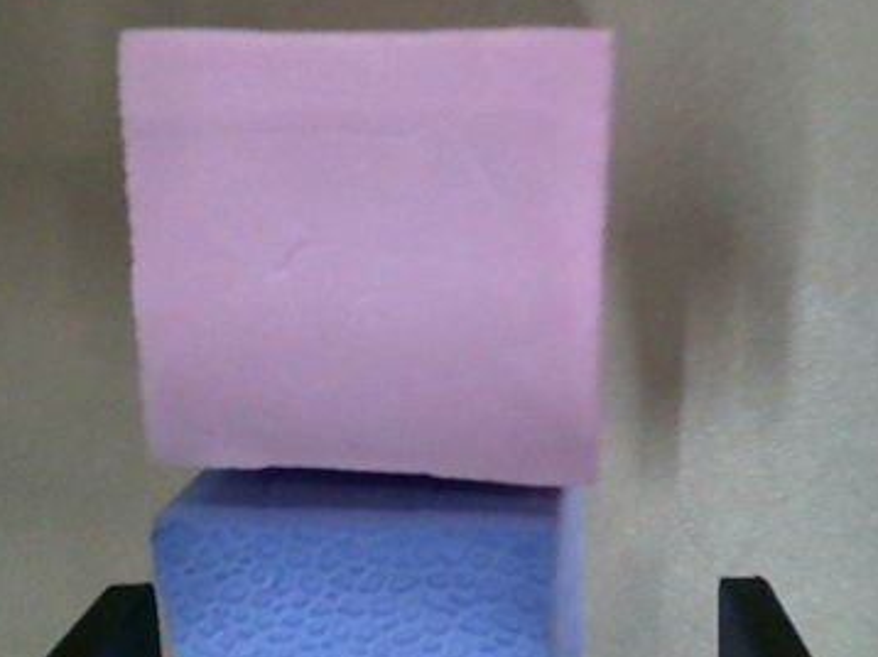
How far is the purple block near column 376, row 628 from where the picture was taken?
5.0 inches

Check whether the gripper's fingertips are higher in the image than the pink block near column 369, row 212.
no

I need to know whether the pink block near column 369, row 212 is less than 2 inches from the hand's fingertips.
no

